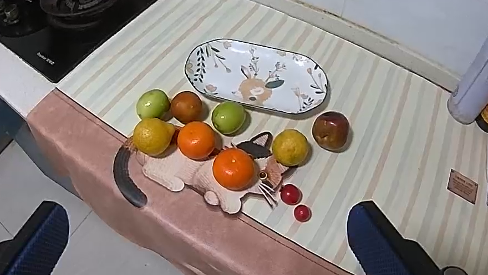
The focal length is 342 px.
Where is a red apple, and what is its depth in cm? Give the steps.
Location: (332, 130)
Edge pixels: (331, 111), (331, 151)
Apparent span = 151 - 111 = 40 px
Physical span: about 6.8 cm
Distance from the camera = focal length * physical span / apparent span = 342 * 6.8 / 40 = 58.1 cm
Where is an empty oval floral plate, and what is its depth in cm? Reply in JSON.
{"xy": [257, 75], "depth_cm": 67.5}
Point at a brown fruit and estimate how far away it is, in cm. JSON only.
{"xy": [186, 107], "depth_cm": 58.4}
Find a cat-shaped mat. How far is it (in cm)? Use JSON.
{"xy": [199, 171], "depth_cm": 55.9}
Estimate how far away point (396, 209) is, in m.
0.496
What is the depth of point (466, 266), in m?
0.412
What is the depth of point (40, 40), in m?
0.775
